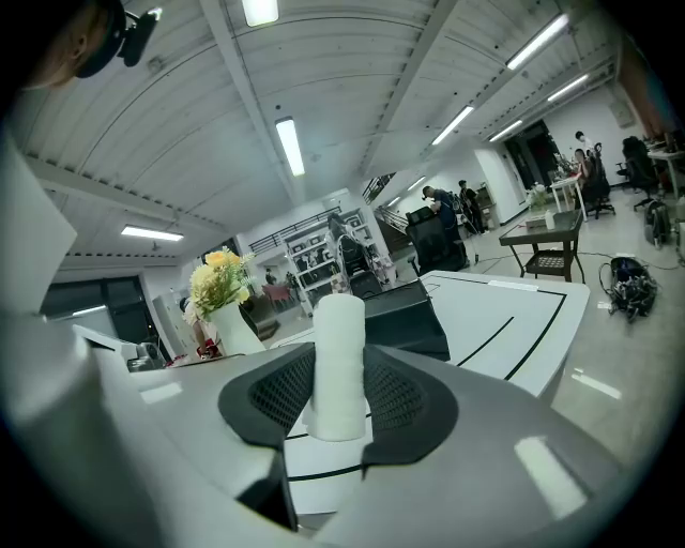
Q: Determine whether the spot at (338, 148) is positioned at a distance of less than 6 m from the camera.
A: Yes.
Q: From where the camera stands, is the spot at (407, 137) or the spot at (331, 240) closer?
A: The spot at (331, 240).
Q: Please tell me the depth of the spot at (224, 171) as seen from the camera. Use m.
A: 1.95 m.
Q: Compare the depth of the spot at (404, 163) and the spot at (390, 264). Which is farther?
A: The spot at (404, 163).
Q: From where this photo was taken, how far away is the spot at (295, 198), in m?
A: 3.80 m.
